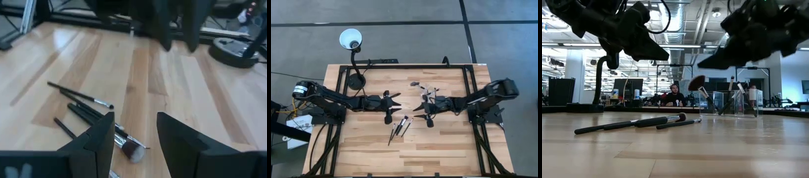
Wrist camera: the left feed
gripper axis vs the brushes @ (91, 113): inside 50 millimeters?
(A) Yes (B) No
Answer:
(B) No
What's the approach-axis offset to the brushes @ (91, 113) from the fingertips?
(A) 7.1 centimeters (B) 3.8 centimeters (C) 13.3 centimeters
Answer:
(C) 13.3 centimeters
